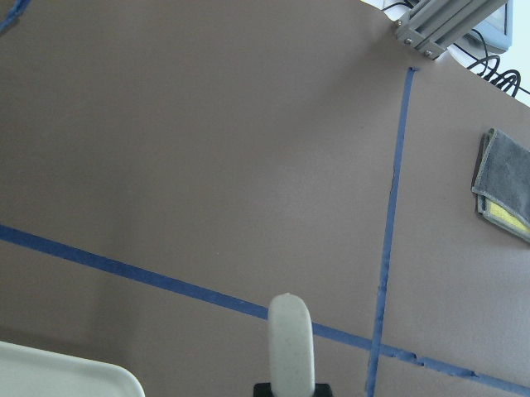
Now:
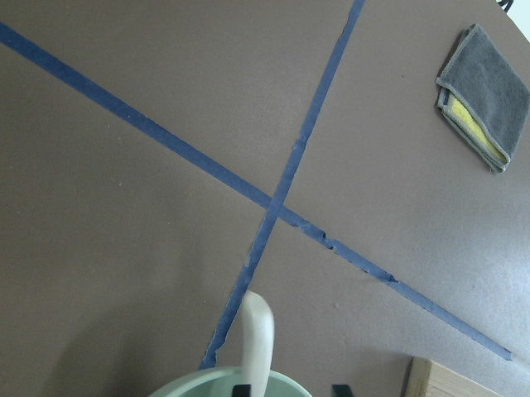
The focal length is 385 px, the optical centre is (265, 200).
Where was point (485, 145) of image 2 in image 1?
[525, 231]
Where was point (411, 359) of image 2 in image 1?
out of view
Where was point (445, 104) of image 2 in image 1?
[484, 209]
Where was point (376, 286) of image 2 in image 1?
[462, 384]
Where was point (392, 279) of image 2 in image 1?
[473, 375]
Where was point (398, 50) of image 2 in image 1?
[436, 179]
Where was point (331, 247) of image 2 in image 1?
[422, 364]
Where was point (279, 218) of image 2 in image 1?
[380, 354]
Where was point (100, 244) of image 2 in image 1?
out of view
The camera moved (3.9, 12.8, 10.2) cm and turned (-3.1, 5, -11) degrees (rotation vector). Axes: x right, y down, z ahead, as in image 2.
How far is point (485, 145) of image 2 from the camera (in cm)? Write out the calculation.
Same point in image 1: (525, 231)
Lens distortion: small
Without the rotation = (525, 231) rotated by (3.1, -5, 11) degrees = (470, 252)
Shift in y = 252 - 145 = 107 px
Pixels from centre = 252 - 200 = 52 px
Depth = (focal length * move down - pixels from centre * move ahead) / shift = (385 * 12.8 - 52 * 10.2) / 107 = (4928 - 530.4) / 107 = 4397.6 / 107 = 41.1 cm
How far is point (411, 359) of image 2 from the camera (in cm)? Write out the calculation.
Same point in image 1: out of view, so can't triangulate
Depth: about 32.8 cm
